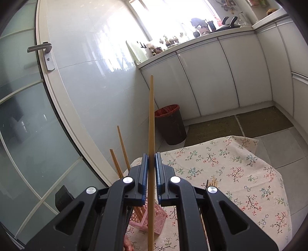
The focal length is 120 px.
Input: Give an estimate of the distance between the surface at column 181, row 91 and the floral table @ column 240, row 173. (Unit: inches) A rough figure will do. Reply in plain English.
Output: 36 in or so.
Input: Give an estimate of the distance between the surface at column 243, row 90 and the surface at column 184, row 172. (Unit: inches) A rough figure will do. Reply in plain English.
Output: 37 in or so.
Input: Give an estimate of the distance between the surface at column 213, row 76 and the surface at column 152, row 230. (Unit: inches) A rough figure will do. Reply in plain English.
Output: 42 in or so.
Input: Give an estimate of the distance between the surface at column 73, row 95 and the surface at column 219, row 95. (Unit: inches) A rough figure will do. Reply in plain English.
Output: 43 in or so.
Input: which is deeper the floral table @ column 240, row 173 or the surface at column 219, row 95
Reply in plain English.
Output: The surface at column 219, row 95 lies farther out.
Input: the surface at column 181, row 91 further from lens than the surface at column 73, row 95
Output: Yep
Input: Let me know the depth of the surface at column 243, row 90. (Unit: inches) A rough figure will do. Reply in plain English.
Output: Its depth is about 30 in.
